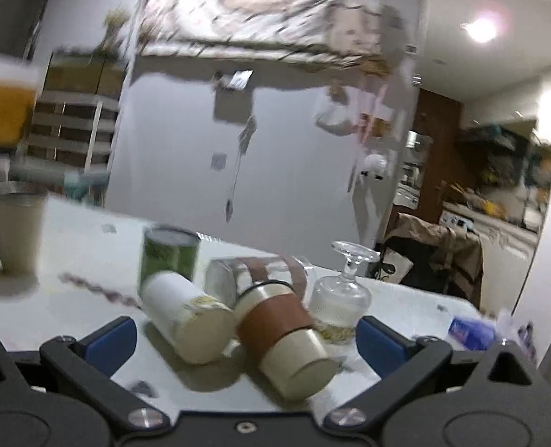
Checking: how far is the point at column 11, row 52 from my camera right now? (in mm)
1105 mm

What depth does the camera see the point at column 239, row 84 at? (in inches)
46.4 in

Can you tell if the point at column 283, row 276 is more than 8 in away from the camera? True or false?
true

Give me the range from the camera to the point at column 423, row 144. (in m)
3.088 m

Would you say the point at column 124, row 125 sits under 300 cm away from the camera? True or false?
true

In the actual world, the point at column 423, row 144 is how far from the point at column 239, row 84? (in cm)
249.0 cm

